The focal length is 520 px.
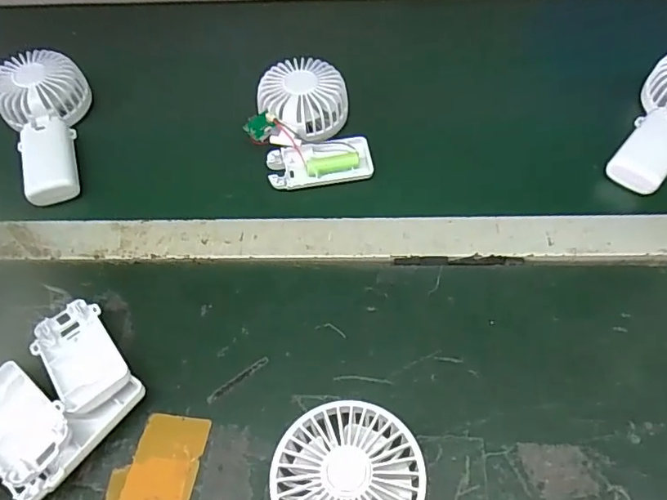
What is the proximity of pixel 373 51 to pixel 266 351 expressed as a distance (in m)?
0.49

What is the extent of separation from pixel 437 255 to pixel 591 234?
0.425 feet

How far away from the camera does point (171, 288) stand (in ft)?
1.39

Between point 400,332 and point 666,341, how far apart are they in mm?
196

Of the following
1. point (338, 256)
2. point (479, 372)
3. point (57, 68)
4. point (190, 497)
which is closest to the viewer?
point (190, 497)

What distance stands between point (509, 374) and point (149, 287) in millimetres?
289

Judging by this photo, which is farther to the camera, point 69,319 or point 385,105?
point 385,105

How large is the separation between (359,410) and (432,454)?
0.212ft

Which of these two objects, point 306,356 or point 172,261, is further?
point 172,261

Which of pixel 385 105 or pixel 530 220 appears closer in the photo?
pixel 530 220

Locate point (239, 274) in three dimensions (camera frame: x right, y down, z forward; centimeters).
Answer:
(-7.7, 2.0, 42.7)

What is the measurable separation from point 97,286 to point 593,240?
1.341ft

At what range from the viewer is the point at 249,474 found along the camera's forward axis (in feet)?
1.11

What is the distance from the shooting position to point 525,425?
351 mm

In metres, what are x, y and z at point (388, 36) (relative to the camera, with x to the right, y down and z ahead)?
(0.075, -0.291, 0.703)

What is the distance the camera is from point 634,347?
382 millimetres

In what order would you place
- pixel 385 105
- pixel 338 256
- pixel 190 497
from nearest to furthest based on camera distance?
pixel 190 497, pixel 338 256, pixel 385 105

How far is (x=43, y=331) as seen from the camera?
390 mm

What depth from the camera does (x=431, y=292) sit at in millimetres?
413

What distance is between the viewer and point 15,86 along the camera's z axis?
509 millimetres

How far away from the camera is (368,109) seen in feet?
2.40

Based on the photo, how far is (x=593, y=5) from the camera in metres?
0.66

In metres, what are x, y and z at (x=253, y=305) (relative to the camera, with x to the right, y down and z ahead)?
(-0.063, 0.045, 0.411)
